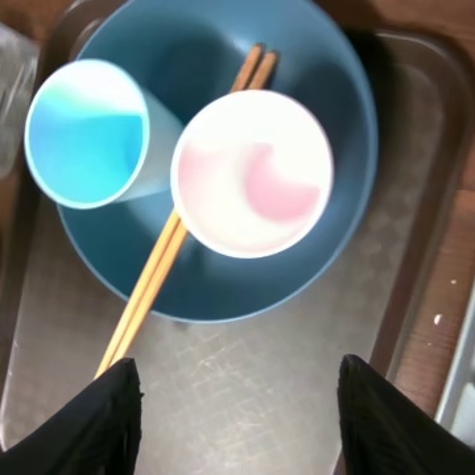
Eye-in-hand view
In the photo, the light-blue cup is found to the left of the gripper.
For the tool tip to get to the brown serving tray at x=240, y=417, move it 0.7 cm to the right, 17.1 cm down and 14.9 cm forward.
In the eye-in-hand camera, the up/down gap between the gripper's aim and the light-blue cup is 1.7 cm up.
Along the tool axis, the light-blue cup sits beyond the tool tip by 21.2 cm.
